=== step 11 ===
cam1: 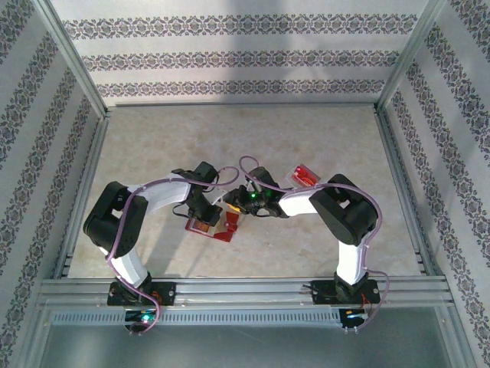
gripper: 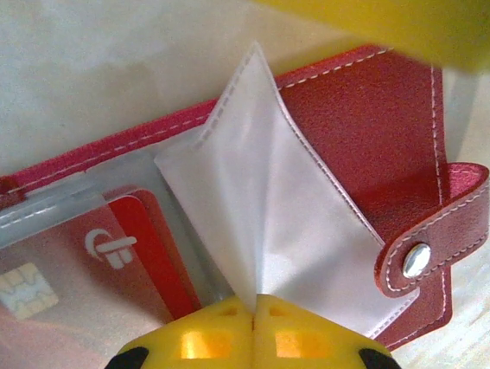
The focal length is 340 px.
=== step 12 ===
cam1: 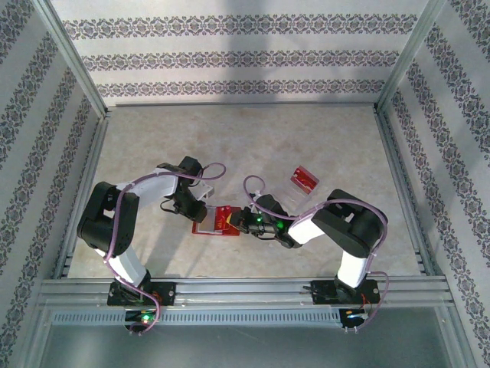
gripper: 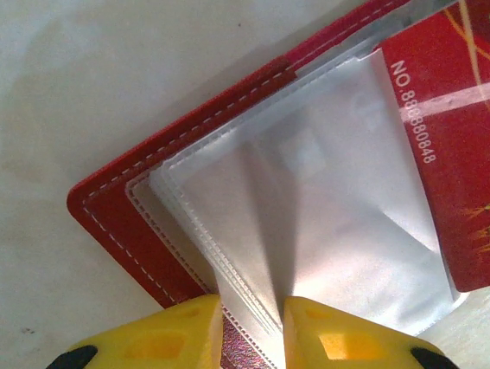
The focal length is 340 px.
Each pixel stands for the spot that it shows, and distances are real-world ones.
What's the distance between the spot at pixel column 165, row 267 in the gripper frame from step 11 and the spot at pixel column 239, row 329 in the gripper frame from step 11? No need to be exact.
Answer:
Roughly 1 inch.
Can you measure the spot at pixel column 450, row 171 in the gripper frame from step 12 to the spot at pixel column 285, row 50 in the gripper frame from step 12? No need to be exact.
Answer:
Roughly 2 inches.
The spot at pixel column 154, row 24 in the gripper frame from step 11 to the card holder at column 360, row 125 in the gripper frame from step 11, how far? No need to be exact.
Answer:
Roughly 2 inches.
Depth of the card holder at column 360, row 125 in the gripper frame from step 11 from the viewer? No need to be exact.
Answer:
Roughly 3 inches.
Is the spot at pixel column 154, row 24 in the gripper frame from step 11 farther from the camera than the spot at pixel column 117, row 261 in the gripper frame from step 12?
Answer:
No.
